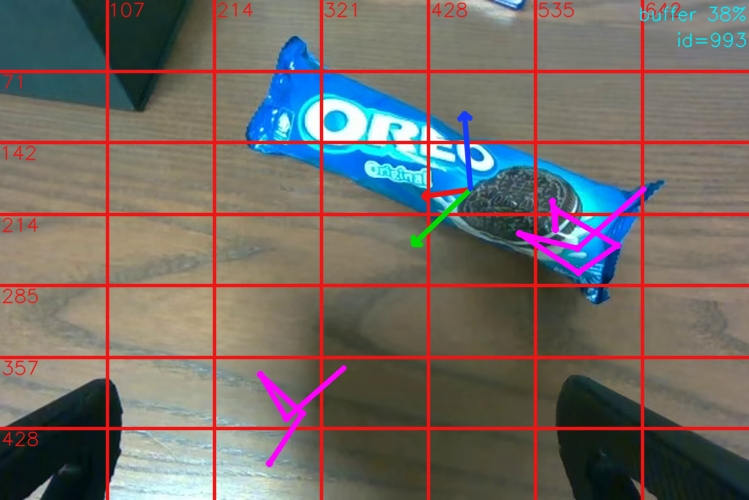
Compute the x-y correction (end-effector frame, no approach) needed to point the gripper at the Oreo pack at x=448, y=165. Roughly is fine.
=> Right: 49mm, then up: 23mm
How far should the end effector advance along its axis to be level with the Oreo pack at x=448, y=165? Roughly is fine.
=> 117mm
